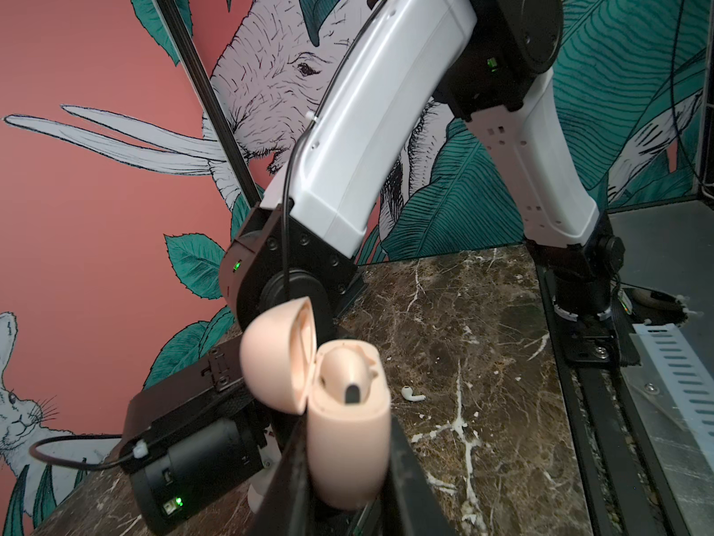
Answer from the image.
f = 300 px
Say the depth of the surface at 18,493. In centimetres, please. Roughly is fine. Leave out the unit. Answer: 46
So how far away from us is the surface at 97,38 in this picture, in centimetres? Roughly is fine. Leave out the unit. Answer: 62
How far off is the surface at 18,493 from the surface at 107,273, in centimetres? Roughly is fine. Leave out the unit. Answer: 35
